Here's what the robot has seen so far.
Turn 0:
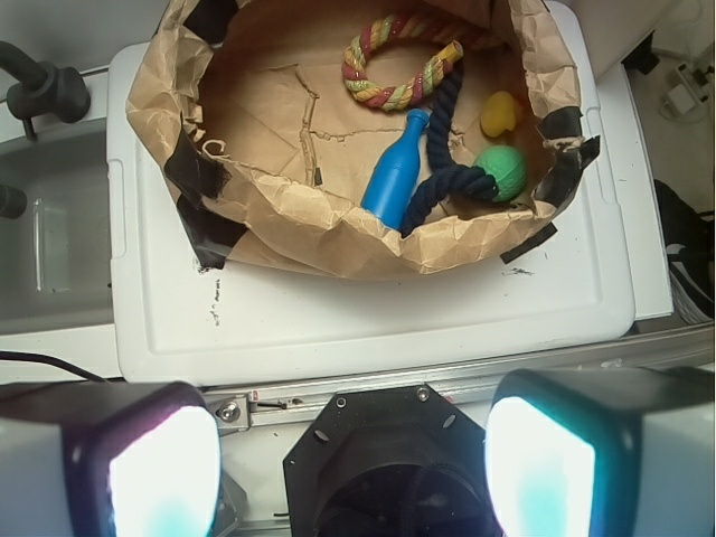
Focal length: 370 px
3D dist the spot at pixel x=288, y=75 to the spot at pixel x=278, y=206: 178 millimetres
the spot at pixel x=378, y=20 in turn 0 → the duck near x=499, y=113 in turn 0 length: 120 millimetres
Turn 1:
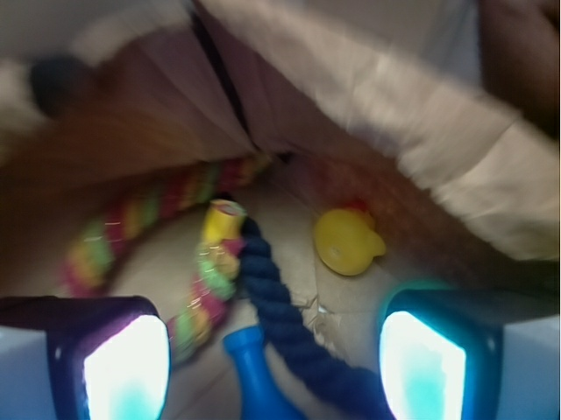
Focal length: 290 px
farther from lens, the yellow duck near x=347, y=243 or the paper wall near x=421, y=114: the yellow duck
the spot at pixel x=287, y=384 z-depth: 113 millimetres
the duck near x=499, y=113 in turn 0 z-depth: 272 millimetres
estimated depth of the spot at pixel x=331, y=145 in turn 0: 295 millimetres
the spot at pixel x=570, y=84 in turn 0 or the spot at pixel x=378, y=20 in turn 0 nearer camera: the spot at pixel x=570, y=84 in turn 0
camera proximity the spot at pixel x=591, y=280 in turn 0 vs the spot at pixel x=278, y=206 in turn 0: the spot at pixel x=278, y=206 in turn 0
